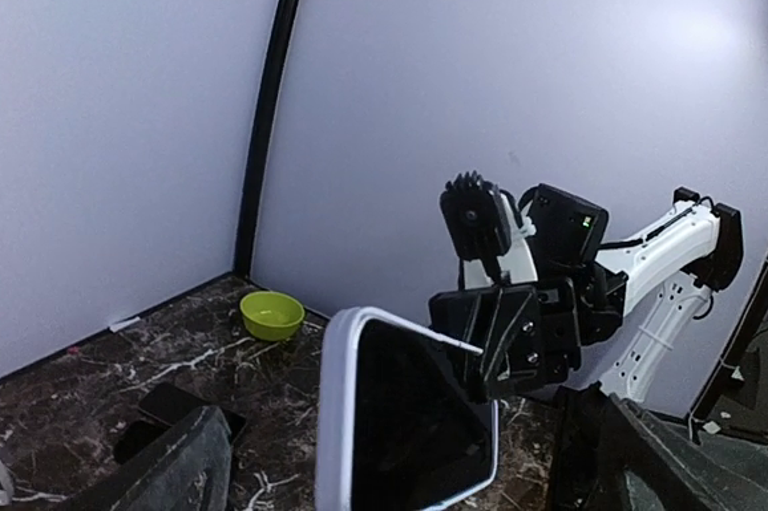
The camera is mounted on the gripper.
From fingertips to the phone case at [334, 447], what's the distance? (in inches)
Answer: 1.4 in
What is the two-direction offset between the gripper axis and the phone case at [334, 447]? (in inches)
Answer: 0.9 in to the left; 1.0 in down
